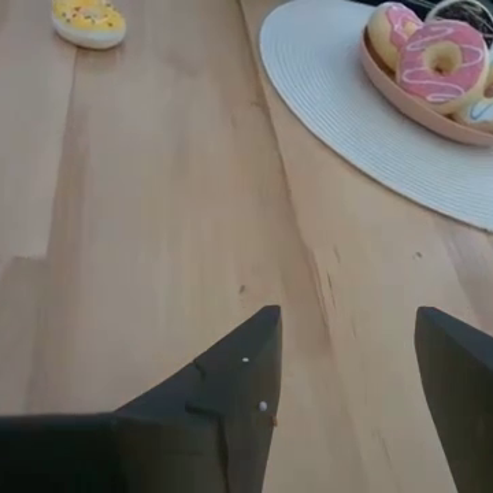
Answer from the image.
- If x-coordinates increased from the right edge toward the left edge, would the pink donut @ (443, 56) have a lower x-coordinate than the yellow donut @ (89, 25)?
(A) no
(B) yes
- B
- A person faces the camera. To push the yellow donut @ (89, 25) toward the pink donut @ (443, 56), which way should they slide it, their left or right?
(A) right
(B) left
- B
